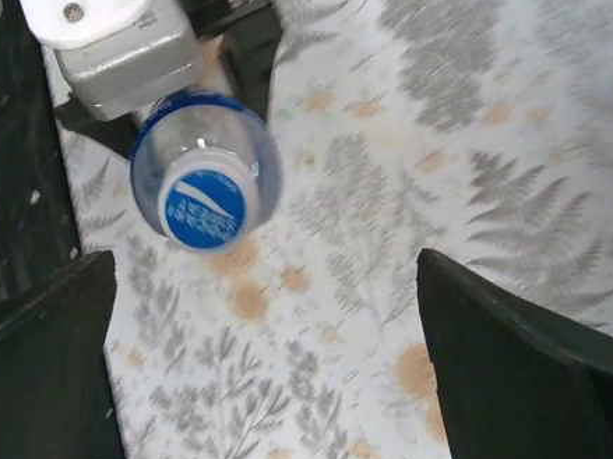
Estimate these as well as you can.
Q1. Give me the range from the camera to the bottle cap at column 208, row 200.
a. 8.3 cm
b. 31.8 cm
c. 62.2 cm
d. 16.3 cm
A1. d.

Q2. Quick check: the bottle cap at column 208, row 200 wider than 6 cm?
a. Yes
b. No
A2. b.

